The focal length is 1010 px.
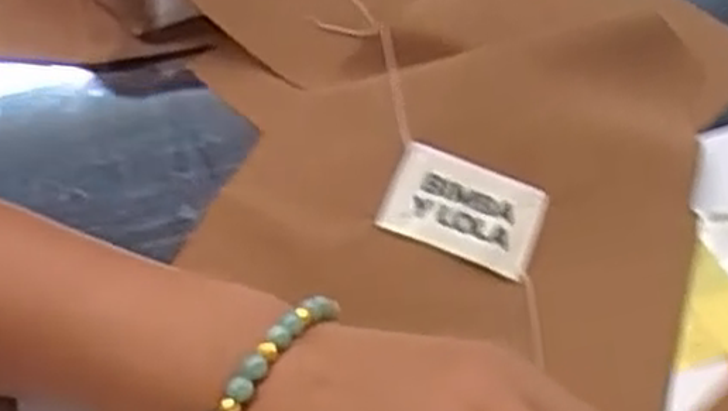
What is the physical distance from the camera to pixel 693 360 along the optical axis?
1.236 ft

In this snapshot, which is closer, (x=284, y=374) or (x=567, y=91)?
(x=284, y=374)

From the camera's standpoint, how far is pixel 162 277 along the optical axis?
13.01 inches

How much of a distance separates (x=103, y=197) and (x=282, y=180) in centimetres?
7.1

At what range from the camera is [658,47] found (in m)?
0.469

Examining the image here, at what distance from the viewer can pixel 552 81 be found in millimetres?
427

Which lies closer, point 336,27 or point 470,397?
point 470,397

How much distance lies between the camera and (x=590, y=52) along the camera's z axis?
0.441m

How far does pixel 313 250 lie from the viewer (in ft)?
1.279

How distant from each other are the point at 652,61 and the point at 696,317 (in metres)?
0.134

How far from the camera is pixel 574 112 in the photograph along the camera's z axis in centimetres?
42.6

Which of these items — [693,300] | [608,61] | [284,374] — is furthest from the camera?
[608,61]

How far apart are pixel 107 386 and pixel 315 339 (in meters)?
0.062

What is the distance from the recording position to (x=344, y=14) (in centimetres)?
47.8

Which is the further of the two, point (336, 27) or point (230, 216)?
point (336, 27)

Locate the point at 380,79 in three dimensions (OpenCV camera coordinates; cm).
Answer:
(0.7, -5.5, 44.4)

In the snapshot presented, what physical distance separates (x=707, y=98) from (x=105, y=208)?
273mm

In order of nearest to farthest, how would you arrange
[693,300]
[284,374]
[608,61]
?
[284,374], [693,300], [608,61]

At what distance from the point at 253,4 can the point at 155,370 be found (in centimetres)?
22.6

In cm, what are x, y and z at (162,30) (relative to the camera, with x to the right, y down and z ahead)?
(-8.8, -7.8, 46.0)

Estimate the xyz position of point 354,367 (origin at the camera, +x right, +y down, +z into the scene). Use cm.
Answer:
(-0.2, 4.9, 31.2)

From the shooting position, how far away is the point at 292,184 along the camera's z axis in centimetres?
41.1

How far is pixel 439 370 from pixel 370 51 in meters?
0.198
